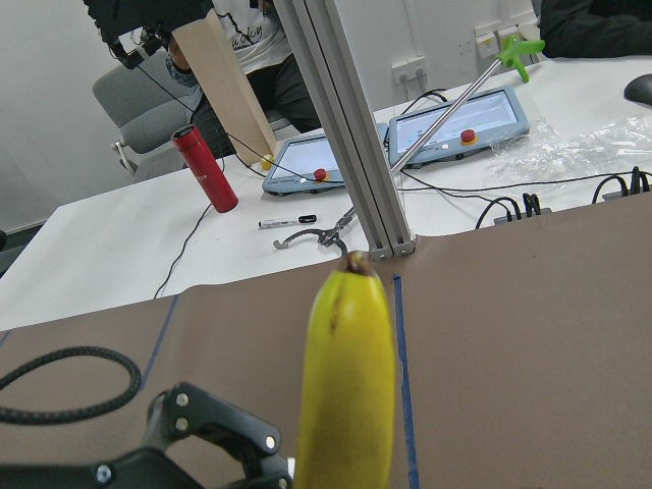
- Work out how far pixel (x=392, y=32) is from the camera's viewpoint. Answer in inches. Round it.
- 92 inches.
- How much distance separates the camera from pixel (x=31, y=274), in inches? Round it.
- 52 inches.
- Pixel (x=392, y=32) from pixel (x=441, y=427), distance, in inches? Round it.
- 87 inches.
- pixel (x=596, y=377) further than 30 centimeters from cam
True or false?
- True.
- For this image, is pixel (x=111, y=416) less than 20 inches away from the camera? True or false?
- False.
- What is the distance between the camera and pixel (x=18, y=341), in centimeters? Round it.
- 91 centimeters.
